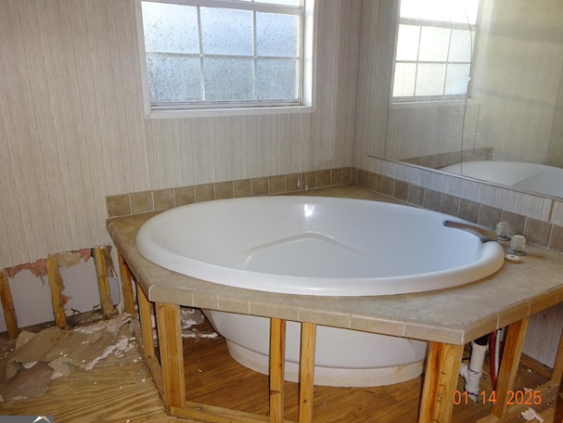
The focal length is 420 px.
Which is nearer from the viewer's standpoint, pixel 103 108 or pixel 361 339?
pixel 361 339

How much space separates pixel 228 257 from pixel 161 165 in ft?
1.99

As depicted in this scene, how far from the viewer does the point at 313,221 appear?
246 cm

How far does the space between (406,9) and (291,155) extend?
3.41ft

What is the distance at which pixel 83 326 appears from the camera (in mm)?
2217

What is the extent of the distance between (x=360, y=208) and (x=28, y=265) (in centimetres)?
174

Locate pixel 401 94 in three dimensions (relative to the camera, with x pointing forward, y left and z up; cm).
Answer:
(248, -70, 69)

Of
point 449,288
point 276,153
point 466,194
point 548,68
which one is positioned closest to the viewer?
point 449,288

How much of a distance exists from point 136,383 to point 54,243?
81 centimetres

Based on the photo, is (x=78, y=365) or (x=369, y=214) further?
(x=369, y=214)

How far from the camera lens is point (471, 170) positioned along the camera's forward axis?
83.5 inches

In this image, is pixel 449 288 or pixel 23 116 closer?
pixel 449 288

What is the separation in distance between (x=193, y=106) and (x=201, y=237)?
0.73m

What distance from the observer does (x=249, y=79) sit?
2461 millimetres

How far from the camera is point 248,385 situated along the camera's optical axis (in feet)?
6.00

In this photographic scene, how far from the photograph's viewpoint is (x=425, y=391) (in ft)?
4.42

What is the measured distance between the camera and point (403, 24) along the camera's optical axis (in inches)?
94.6

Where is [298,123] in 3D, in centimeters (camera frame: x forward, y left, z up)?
(260, -10, 54)

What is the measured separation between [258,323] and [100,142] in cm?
118

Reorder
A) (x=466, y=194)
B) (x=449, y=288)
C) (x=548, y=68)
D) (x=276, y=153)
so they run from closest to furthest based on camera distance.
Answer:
(x=449, y=288) → (x=548, y=68) → (x=466, y=194) → (x=276, y=153)

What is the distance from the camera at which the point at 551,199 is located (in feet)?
5.84

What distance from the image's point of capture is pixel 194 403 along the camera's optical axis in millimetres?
1668

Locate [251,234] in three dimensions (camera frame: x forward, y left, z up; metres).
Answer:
(2.38, 0.17, -0.13)
